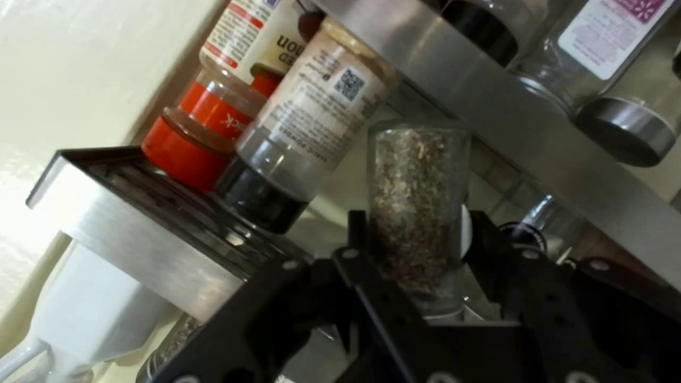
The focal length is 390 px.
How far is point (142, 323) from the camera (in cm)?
19.9
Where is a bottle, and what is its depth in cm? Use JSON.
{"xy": [339, 83], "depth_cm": 16.2}
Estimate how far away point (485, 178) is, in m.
0.23
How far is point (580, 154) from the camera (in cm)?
15.4
